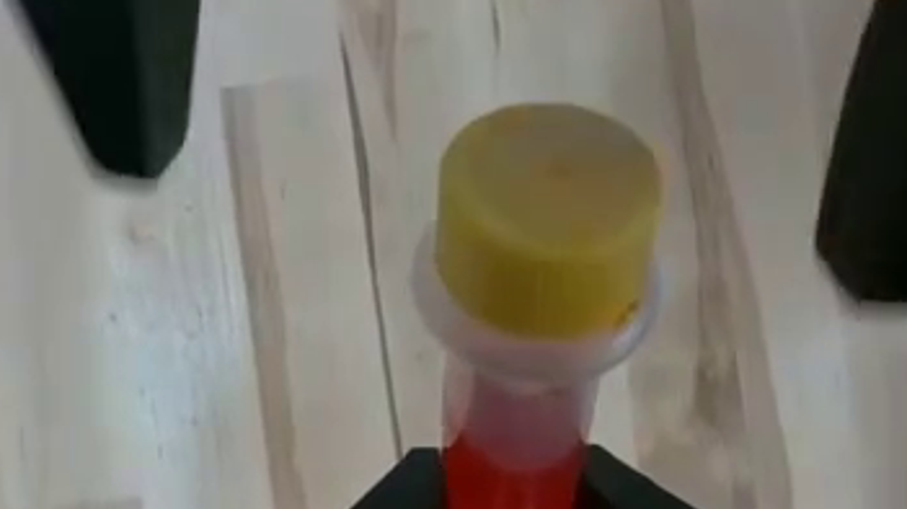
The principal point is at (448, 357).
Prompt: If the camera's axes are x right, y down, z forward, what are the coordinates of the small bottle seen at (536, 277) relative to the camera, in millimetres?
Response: (6, -5, 58)

